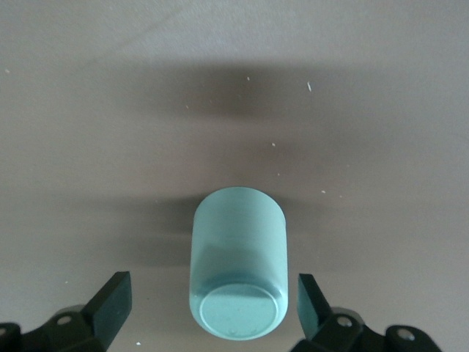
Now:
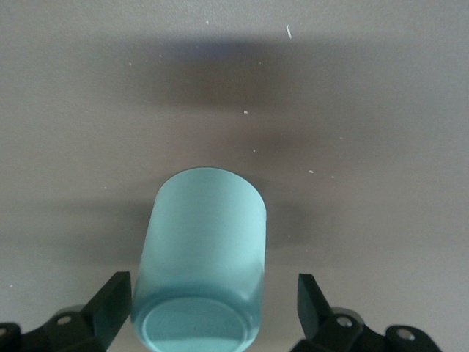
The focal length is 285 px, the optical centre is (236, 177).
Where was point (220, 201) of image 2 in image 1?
[254, 214]
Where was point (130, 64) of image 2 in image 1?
[189, 107]
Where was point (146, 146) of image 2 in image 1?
[194, 169]
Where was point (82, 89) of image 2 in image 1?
[149, 125]
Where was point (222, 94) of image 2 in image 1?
[257, 131]
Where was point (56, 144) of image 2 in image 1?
[123, 166]
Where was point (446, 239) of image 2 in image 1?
[435, 250]
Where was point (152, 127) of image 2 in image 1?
[200, 154]
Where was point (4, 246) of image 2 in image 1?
[69, 247]
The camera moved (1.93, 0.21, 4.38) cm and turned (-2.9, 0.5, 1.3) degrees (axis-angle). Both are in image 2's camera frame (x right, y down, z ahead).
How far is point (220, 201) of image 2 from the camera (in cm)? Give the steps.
Same point in image 1: (254, 214)
Lens distortion: small
With the camera's turn undone = (254, 214) rotated by (2.9, -0.5, -1.3) degrees = (252, 199)
Parallax in x = 252 − 220 = 32 px
Pixels from centre = 252 − 236 = 16 px
Depth = (focal length × move right − pixels from centre × move ahead) / parallax = (285 × 1.93 − 16 × 4.38) / 32 = (550.05 − 70.08) / 32 = 479.97 / 32 = 15.0 cm
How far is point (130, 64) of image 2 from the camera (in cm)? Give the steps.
Same point in image 1: (189, 107)
Lens distortion: small
With the camera's turn undone = (189, 107) rotated by (2.9, -0.5, -1.3) degrees = (184, 93)
Parallax in x = 184 − 130 = 54 px
Pixels from centre = 184 − 236 = -52 px
Depth = (focal length × move right − pixels from centre × move ahead) / parallax = (285 × 1.93 − (-52) × 4.38) / 54 = (550.05 − (-227.76)) / 54 = 777.81 / 54 = 14.4 cm
